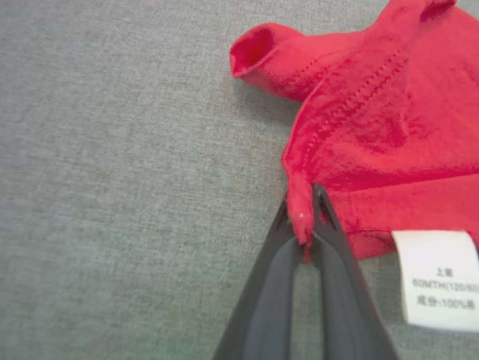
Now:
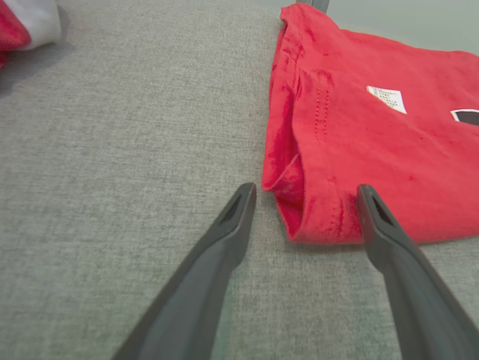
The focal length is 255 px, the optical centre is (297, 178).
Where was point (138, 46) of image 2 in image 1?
out of view
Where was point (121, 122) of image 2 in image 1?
out of view
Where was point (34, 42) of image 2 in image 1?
out of view
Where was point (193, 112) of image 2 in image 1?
out of view
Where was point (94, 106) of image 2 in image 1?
out of view
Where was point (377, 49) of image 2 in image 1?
out of view
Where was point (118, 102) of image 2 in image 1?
out of view
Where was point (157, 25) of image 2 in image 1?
out of view
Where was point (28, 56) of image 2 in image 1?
out of view
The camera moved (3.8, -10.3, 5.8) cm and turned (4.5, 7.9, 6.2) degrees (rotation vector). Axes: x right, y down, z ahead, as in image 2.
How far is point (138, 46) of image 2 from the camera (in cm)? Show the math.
Match in image 1: out of view, so can't triangulate
Estimated depth: about 16.4 cm
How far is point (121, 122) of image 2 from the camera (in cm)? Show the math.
Match in image 1: out of view, so can't triangulate
Estimated depth: about 12.4 cm
